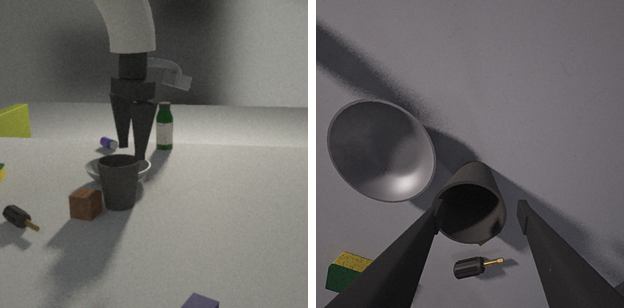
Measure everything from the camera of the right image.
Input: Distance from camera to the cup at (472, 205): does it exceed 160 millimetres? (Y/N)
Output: Y
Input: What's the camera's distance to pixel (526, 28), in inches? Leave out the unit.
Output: 6.3
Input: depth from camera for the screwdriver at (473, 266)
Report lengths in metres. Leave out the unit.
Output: 0.252
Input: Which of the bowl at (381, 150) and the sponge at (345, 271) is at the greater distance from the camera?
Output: sponge
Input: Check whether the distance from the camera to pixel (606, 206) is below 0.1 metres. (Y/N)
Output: N
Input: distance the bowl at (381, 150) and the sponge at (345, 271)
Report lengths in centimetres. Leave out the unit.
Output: 23.3
